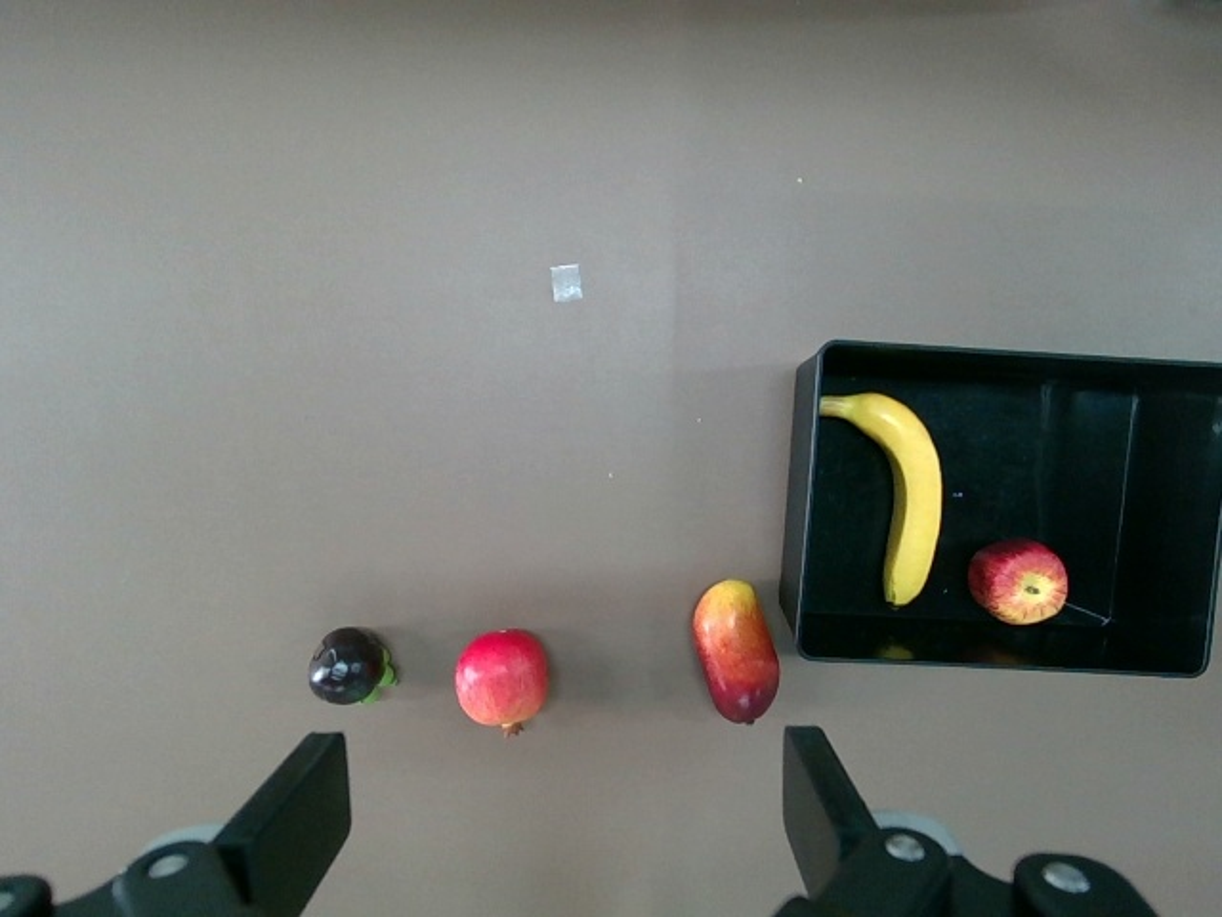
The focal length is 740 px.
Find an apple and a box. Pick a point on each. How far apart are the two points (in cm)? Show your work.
Apple: at (1020, 583), depth ≈ 59.2 cm
Box: at (1106, 428), depth ≈ 64.7 cm
Difference in the image plane ≈ 16.6 cm
Depth difference = 64.7 − 59.2 = 5.5 cm
Distance = √(difference in the image plane² + depth difference²) = √(16.6² + 5.5²) = 17.5 cm
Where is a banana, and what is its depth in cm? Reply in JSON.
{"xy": [909, 495], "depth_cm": 61.2}
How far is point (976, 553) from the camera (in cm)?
64.1
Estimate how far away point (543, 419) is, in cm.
63.9
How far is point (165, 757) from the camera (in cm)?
66.3
